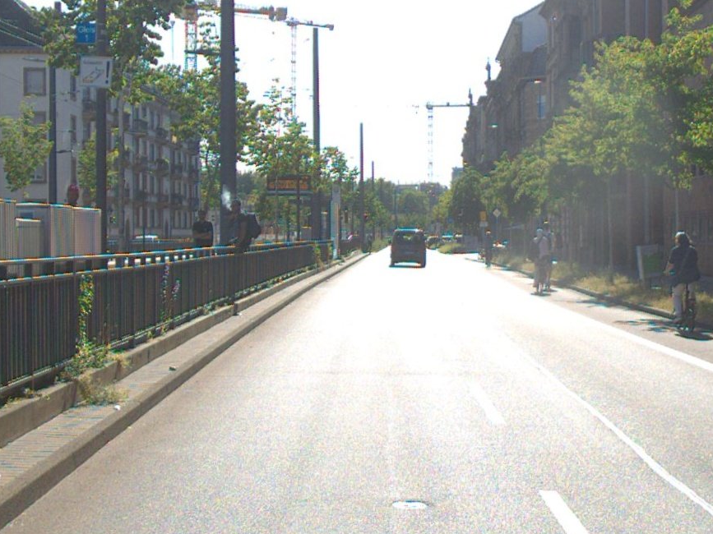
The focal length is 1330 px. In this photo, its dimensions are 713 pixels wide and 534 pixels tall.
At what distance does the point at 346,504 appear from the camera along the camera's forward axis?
308 inches

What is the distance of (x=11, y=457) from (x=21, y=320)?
1404mm

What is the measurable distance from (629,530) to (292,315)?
1852 centimetres

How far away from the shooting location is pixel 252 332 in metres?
20.7

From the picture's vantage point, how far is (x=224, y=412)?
1163 cm

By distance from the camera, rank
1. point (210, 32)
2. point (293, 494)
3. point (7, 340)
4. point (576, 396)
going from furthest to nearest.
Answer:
1. point (210, 32)
2. point (576, 396)
3. point (7, 340)
4. point (293, 494)

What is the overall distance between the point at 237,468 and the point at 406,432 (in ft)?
7.04

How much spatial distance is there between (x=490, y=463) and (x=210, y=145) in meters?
20.9

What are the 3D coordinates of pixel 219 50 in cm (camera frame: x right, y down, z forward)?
(-306, -461, 2960)

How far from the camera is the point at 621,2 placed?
63.4 m

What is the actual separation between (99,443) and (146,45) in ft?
28.1

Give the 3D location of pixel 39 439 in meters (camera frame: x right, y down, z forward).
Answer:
(-2.19, 1.14, 9.28)

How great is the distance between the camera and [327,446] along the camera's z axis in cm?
992

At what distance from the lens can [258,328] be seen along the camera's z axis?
2179 cm

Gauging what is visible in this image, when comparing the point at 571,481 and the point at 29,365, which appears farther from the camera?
the point at 29,365

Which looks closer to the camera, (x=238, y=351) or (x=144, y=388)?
(x=144, y=388)

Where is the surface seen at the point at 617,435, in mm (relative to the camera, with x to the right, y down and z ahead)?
(2131, 1307, 10826)

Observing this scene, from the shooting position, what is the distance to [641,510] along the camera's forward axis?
7.76 metres

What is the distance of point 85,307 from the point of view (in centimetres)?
1171

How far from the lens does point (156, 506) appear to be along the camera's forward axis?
768 cm

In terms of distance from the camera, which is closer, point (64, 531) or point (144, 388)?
point (64, 531)

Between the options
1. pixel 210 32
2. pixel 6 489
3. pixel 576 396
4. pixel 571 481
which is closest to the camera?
pixel 6 489

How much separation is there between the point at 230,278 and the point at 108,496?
15313 mm
